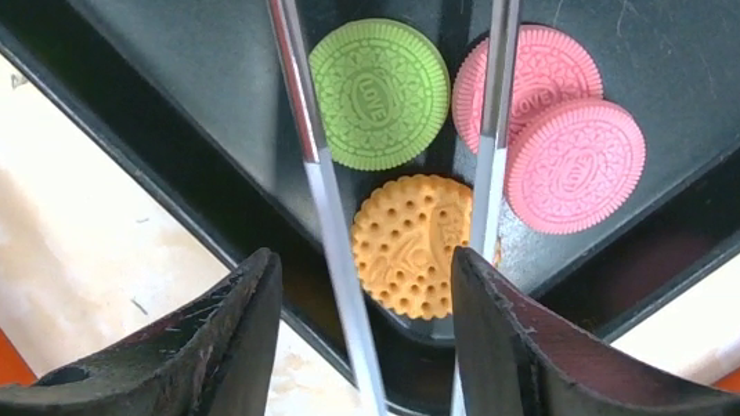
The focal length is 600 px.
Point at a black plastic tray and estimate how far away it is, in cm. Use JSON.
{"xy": [682, 38], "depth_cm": 18.0}
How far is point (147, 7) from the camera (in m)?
0.174
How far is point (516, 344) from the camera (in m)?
0.087
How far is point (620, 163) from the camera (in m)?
0.181
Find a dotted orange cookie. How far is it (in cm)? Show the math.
Pixel: (411, 245)
Endpoints: (391, 311), (424, 174)
Apparent size = sqrt((424 - 391)^2 + (311 - 174)^2) = 141 px
Actual size: about 4.7 cm
Depth = focal length * actual size / apparent size = 600 * 4.7 / 141 = 20.0 cm
